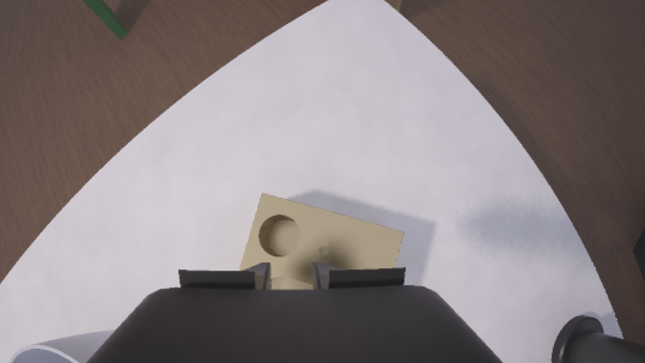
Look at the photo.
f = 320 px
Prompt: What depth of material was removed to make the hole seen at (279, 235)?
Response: 44 mm

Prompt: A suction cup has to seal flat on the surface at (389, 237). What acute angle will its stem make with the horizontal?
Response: 90 degrees

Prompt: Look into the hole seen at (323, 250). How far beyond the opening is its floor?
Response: 4 mm

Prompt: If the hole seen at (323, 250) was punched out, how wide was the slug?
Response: 9 mm

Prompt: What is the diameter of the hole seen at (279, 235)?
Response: 38 mm

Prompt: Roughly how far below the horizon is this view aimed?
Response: 77 degrees

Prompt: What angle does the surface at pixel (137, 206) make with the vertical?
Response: 90 degrees

